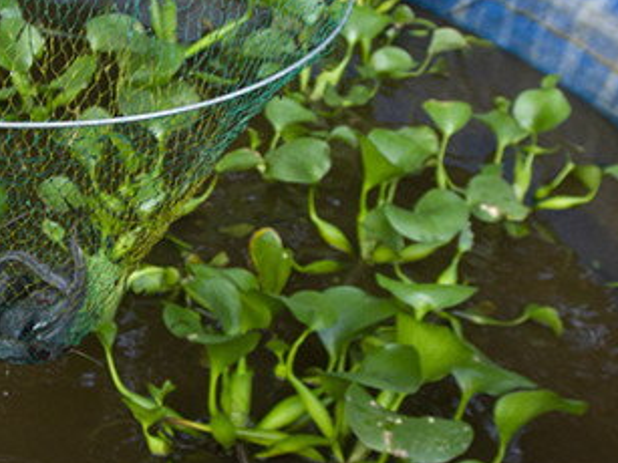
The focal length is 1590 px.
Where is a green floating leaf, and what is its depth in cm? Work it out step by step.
Pixel: (405, 431)
Edge pixels: (347, 413), (466, 449)
Apparent span = sqrt((466 - 347)^2 + (449 - 413)^2) = 124 px
Actual span ≈ 9.0 cm
Distance = focal length * actual span / apparent span = 1590 * 9.0 / 124 = 115.4 cm
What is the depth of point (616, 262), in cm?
149.8
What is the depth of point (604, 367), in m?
1.375
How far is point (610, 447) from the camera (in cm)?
130.1
